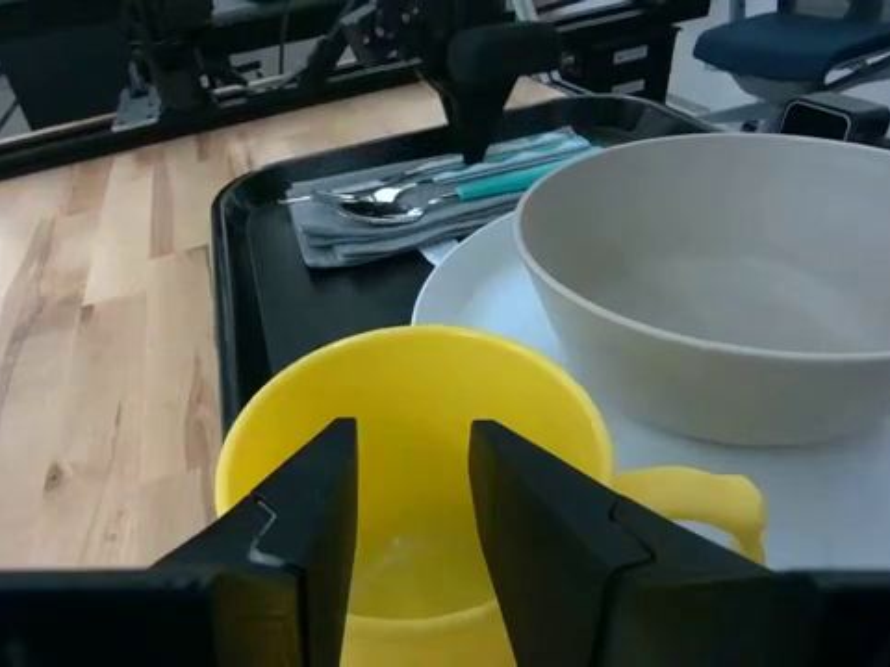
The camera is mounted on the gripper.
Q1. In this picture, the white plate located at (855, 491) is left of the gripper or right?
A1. right

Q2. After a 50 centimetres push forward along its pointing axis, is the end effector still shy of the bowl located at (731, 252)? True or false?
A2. false

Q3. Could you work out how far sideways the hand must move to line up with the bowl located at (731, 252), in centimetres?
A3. right: 17.2 centimetres

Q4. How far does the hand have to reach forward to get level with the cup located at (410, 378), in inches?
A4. 2.8 inches

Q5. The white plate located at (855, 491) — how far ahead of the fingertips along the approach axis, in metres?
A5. 0.079 metres

